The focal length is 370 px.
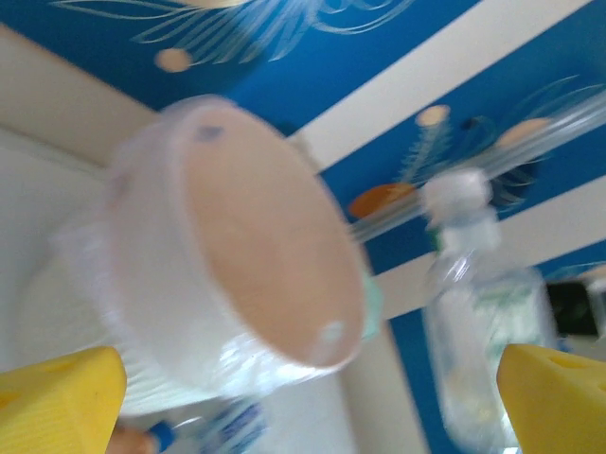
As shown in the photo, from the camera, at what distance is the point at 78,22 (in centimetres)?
41.0

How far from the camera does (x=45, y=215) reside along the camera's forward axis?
0.473 metres

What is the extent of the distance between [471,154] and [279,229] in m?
0.543

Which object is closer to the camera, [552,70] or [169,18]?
[169,18]

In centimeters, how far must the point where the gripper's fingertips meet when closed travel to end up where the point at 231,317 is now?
14.9

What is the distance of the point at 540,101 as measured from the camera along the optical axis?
27.20 inches

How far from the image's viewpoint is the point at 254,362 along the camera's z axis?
0.805ft

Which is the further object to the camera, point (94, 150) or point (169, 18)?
point (94, 150)

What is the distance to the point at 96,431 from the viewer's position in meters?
0.083

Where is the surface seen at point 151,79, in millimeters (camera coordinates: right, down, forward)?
(-203, -195, 491)

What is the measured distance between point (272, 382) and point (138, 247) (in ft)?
0.436

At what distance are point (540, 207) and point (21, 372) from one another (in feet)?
2.851

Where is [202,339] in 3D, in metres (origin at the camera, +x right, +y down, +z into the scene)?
(-0.066, 0.073, 0.242)

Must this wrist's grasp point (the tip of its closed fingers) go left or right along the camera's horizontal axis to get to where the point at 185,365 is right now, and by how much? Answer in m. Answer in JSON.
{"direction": "left", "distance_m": 0.084}

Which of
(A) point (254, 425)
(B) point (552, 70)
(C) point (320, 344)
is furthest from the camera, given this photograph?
(B) point (552, 70)

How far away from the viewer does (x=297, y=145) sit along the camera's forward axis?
2.173 ft

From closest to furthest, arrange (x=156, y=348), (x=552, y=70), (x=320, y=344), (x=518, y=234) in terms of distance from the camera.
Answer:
(x=156, y=348), (x=320, y=344), (x=552, y=70), (x=518, y=234)

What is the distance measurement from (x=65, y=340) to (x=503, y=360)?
1.148 ft

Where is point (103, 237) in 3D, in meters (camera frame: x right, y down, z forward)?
(-0.143, 0.008, 0.264)

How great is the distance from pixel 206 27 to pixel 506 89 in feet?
1.679

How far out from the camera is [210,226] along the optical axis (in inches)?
17.88

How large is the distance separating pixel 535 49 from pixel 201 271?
63.5cm

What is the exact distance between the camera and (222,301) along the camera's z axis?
0.762ft

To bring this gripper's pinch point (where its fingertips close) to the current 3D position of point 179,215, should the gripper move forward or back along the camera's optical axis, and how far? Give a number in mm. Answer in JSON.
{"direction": "forward", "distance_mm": 143}

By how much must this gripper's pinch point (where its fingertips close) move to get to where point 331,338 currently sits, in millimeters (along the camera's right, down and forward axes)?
(29, 84, 303)

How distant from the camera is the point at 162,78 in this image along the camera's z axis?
0.494 m
